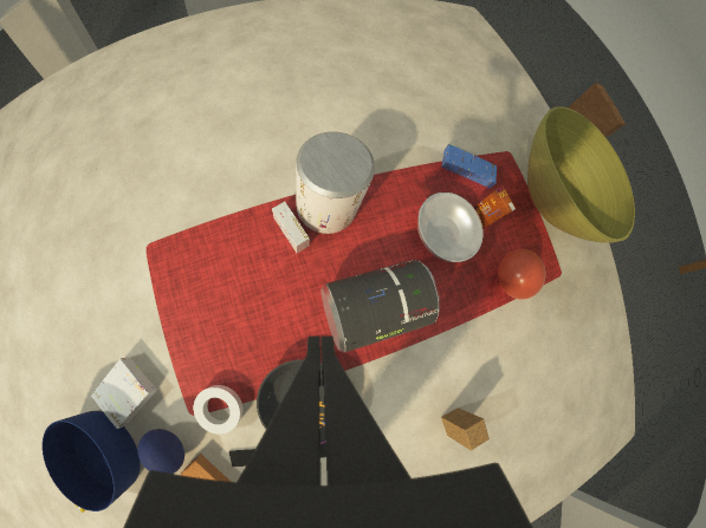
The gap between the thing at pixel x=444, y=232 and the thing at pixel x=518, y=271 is 4 cm.
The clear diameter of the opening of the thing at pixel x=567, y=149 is 22 cm.
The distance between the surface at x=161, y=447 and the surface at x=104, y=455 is 7 cm.
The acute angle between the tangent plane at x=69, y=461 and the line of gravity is 1 degree.
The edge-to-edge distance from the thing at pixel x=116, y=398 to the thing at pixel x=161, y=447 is 3 cm.
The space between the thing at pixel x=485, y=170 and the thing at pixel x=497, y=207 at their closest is 4 cm.
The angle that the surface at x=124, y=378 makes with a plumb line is 90 degrees.
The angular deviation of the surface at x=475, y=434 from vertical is 90 degrees.
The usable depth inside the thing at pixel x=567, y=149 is 10 cm.
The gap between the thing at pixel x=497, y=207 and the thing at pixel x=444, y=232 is 2 cm.
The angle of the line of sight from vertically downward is 16 degrees.
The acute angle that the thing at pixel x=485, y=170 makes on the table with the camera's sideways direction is 15 degrees.
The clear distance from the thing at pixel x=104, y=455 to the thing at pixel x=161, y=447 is 2 cm.
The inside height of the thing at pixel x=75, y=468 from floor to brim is 7 cm.
